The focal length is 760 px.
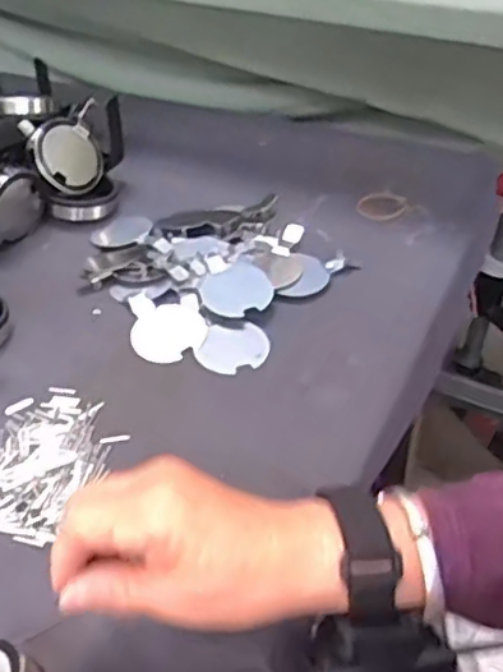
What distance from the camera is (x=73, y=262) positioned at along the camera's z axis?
648 mm

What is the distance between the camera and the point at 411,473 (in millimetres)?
1106

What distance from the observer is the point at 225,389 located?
53.5cm

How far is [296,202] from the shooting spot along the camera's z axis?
70.9 cm

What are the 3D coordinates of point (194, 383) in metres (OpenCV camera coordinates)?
(-0.041, 0.034, 0.538)

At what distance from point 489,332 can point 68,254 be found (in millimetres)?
753

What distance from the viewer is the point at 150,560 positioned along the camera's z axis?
0.326 m

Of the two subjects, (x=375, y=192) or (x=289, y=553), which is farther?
(x=375, y=192)

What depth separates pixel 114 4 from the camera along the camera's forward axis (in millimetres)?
780

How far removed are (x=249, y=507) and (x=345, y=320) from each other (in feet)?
0.892

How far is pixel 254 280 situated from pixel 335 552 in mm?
304

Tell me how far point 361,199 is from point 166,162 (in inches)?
8.04

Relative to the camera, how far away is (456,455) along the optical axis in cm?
111.1

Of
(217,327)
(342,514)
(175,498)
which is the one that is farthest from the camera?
(217,327)

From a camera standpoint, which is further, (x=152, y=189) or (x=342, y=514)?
(x=152, y=189)

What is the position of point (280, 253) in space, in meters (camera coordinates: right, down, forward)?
(0.023, -0.069, 0.639)

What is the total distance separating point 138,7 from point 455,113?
331mm

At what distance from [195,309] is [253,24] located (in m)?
0.284

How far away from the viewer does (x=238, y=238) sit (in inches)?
25.66

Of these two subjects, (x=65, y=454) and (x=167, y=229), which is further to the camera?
(x=167, y=229)

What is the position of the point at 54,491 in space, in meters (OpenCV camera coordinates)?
(-0.122, 0.096, 0.462)

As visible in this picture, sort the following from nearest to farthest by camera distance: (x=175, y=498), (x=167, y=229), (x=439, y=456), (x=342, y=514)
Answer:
(x=175, y=498) < (x=342, y=514) < (x=167, y=229) < (x=439, y=456)

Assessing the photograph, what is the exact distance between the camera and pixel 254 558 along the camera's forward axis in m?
0.324
